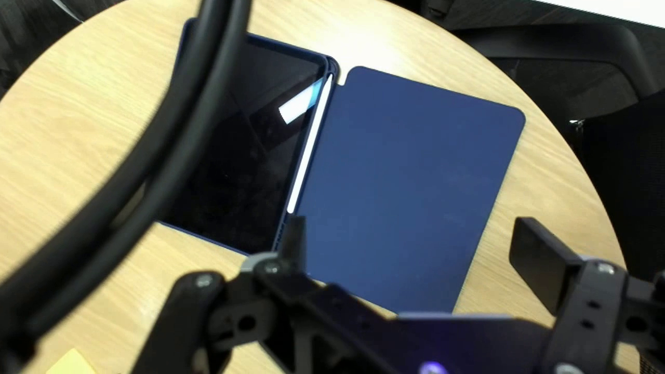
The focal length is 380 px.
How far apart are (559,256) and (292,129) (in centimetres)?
34.8

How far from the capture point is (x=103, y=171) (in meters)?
0.497

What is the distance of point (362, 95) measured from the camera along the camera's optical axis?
1.392ft

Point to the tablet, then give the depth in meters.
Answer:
(249, 151), 0.451 meters

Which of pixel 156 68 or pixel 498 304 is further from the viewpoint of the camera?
pixel 156 68

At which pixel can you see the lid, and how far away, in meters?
(410, 177), 0.424 meters

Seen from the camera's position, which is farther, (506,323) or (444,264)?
(444,264)

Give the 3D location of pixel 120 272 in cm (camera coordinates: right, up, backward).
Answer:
(-28.8, -11.3, -51.0)

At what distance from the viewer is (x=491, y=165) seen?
15.99 inches

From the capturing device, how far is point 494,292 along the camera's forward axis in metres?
0.427

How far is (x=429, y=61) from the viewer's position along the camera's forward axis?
16.28 inches

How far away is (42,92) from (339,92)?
394 millimetres

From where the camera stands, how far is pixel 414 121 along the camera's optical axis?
417mm

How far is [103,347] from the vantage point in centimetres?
52.7

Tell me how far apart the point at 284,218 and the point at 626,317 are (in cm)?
37.3

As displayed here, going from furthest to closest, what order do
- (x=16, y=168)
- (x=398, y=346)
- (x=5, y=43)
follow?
(x=5, y=43) > (x=16, y=168) > (x=398, y=346)

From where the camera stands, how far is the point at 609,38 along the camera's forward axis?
0.463 m

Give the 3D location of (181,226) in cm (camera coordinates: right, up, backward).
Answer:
(-19.3, -4.8, -47.8)

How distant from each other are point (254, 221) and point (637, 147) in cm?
47.2
